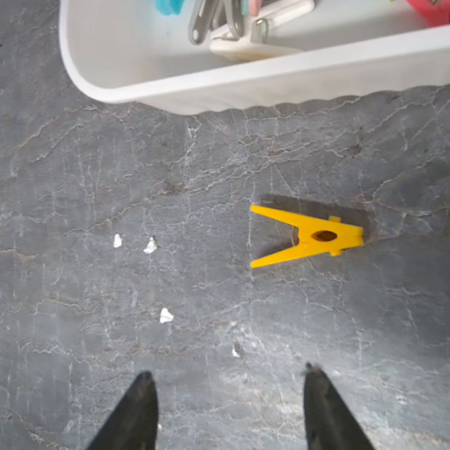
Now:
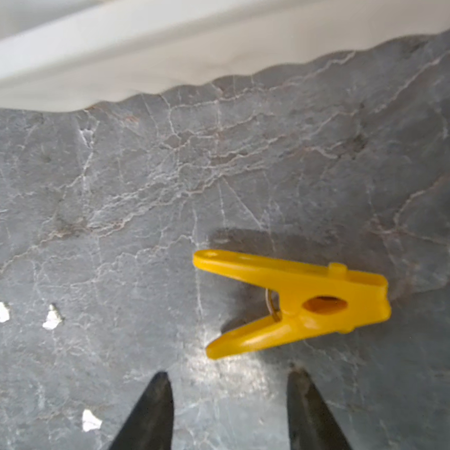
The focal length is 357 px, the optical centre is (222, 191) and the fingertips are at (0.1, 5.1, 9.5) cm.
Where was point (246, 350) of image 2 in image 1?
[275, 263]
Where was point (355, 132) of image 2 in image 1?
[355, 143]
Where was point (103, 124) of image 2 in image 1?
[204, 126]
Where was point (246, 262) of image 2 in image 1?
[281, 211]
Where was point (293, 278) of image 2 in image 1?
[308, 219]
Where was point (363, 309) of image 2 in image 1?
[346, 239]
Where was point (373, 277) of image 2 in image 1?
[356, 225]
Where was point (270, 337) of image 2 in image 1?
[290, 254]
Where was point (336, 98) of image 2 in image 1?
[346, 122]
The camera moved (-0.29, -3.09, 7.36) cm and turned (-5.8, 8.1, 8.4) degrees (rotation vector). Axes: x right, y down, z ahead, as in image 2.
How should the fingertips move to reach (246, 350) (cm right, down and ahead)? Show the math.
Same point in image 1: (275, 263)
Lens distortion: small
Without the rotation = (275, 263) rotated by (5.8, -8.1, -8.4) degrees = (231, 221)
Shift in y = 221 - 350 = -129 px
Pixels from centre = 221 - 191 = 30 px
Depth = (focal length * move down - pixels from centre * move ahead) / shift = (357 * (-3.09) - 30 * 7.36) / (-129) = (-1103.13 - 220.8) / (-129) = -1323.93 / (-129) = 10.3 cm
Right of the camera ~ 0.7 cm
Down from the camera ~ 4.2 cm
From the fingertips = (right, down, depth) - fingertips = (0.7, 4.2, 10.3) - (0.1, 5.1, 9.5) = (0.6, -0.9, 0.8) cm
Would closing now pinch that exact spot? maybe
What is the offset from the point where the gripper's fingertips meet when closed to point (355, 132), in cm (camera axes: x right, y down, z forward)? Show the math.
Same point in image 1: (355, 143)
Lens distortion: small
Without the rotation = (355, 143) rotated by (5.8, -8.1, -8.4) degrees = (292, 93)
Shift in x = 292 - 355 = -63 px
Pixels from centre = 292 - 222 = 70 px
Depth = (focal length * move right - pixels from centre * move ahead) / shift = (357 * (-0.29) - 70 * 7.36) / (-63) = (-103.53 - 515.2) / (-63) = -618.73 / (-63) = 9.8 cm
Right of the camera = (x - centre x) * depth / focal length = (355 - 222) * 9.8 / 357 = 3.7 cm
Down from the camera = (y - centre y) * depth / focal length = (132 - 191) * 9.8 / 357 = -1.6 cm
From the fingertips = (right, down, depth) - fingertips = (3.7, -1.6, 9.8) - (0.1, 5.1, 9.5) = (3.6, -6.7, 0.3) cm
Would closing now pinch that exact spot? no
